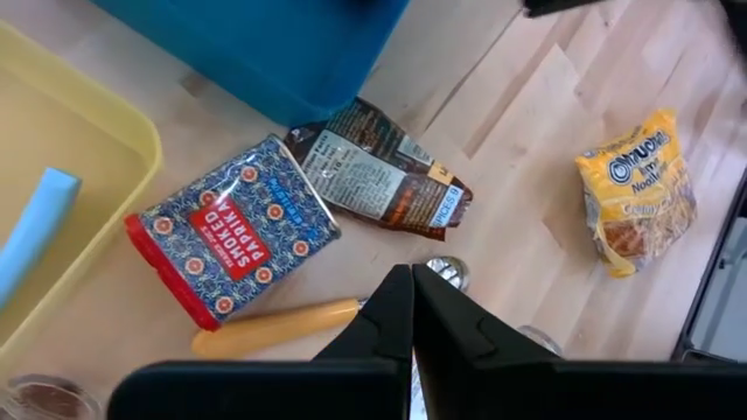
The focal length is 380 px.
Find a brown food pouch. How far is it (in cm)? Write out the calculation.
Pixel: (379, 180)
Opposite edges: (344, 211), (410, 137)
Size in pixels = sqrt((410 - 344)^2 + (211 - 137)^2) = 99 px
True size: about 6.5 cm
Depth = focal length * true size / size in pixels = 380 * 6.5 / 99 = 24.9 cm
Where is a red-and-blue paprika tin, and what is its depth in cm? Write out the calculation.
Pixel: (224, 238)
Opposite edges: (162, 280), (302, 175)
Size in pixels = sqrt((302 - 162)^2 + (280 - 175)^2) = 175 px
True size: about 7.9 cm
Depth = focal length * true size / size in pixels = 380 * 7.9 / 175 = 17.2 cm
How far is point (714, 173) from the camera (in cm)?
44.5
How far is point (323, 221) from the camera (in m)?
0.196
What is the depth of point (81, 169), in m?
0.192
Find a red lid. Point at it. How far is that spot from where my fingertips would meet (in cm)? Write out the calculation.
Where the fingertips would meet: pixel (411, 279), depth: about 11.0 cm
Red lid: pixel (144, 243), depth: about 16.2 cm
Forward = object depth - fingertip depth = 16.2 - 11.0 = 5.2 cm
Right of the fingertips: about -11.1 cm
Down from the fingertips: about -0.6 cm
Distance = sqrt(forward^2 + right^2 + down^2) = sqrt(5.2^2 + (-11.1)^2 + (-0.6)^2) = 12.3 cm
